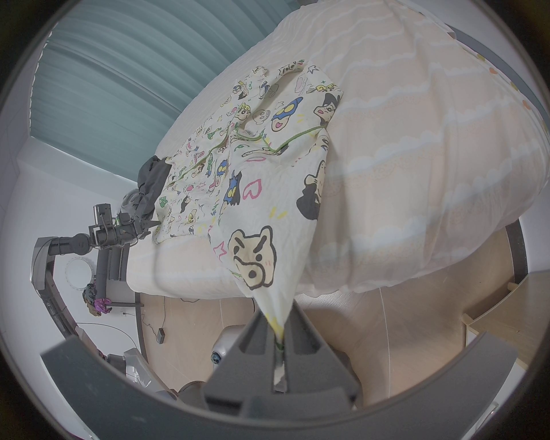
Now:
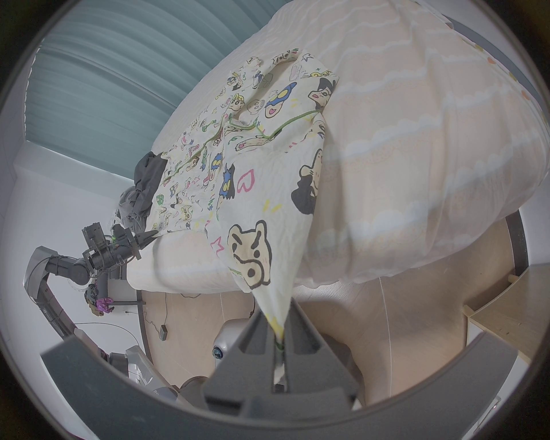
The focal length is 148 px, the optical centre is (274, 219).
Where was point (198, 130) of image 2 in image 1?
[203, 137]
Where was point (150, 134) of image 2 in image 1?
[154, 138]
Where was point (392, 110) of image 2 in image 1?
[395, 127]
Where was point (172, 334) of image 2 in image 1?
[170, 337]
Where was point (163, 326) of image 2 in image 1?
[161, 329]
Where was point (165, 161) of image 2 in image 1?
[169, 166]
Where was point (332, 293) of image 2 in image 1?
[332, 301]
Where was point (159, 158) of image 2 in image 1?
[164, 163]
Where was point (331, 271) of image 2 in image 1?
[332, 282]
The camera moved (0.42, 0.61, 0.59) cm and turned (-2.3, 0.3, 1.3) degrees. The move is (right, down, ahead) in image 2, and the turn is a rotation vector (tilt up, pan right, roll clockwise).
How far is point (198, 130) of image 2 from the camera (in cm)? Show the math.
Same point in image 1: (203, 137)
Lens distortion: too large to triangulate
Estimated depth ≈ 37.0 cm
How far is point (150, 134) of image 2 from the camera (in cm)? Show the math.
Same point in image 1: (154, 138)
Lens distortion: too large to triangulate
Estimated depth ≈ 136.3 cm
